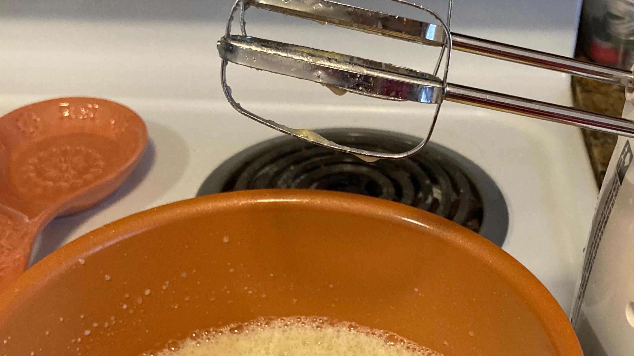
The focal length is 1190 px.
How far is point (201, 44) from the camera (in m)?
0.846
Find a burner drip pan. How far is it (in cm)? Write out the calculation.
Location: (373, 178)
Endpoints: (220, 165), (502, 197)
Size in pixels = √((502 - 220)² + (197 - 165)²) = 284 px
True size ≈ 18.7 cm
Depth = focal length × true size / size in pixels = 1190 × 18.7 / 284 = 78.4 cm
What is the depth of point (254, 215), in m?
0.663
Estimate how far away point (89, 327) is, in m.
0.658
